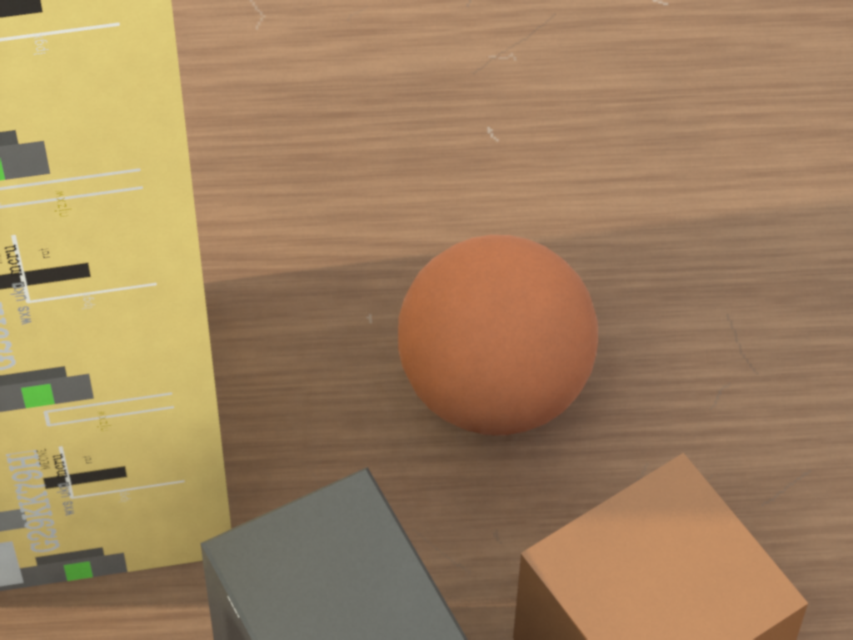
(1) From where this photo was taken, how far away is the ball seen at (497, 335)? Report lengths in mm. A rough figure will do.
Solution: ~539 millimetres
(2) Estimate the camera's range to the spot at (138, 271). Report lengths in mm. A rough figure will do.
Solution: ~456 millimetres
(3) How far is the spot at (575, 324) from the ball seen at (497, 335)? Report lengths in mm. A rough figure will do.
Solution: ~18 millimetres
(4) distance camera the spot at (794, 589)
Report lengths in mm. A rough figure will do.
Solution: ~510 millimetres
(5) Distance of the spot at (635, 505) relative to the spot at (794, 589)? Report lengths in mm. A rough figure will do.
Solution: ~35 millimetres
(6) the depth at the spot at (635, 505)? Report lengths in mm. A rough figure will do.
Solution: ~519 millimetres
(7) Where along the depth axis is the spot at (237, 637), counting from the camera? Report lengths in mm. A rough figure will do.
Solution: ~494 millimetres
